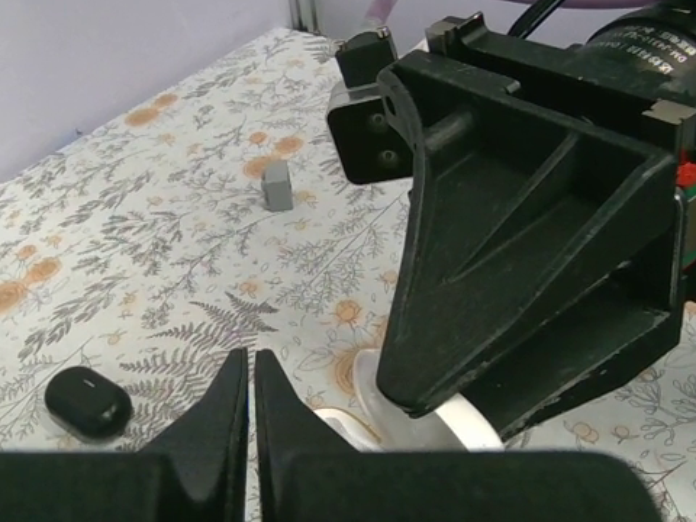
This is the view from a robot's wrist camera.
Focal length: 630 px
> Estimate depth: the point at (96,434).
Close to 368 millimetres.
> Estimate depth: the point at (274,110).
Close to 673 millimetres.
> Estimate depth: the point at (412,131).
Close to 193 millimetres.
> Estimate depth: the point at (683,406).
Close to 373 millimetres.
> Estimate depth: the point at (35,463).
Close to 32 millimetres.
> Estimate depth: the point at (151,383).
Close to 411 millimetres.
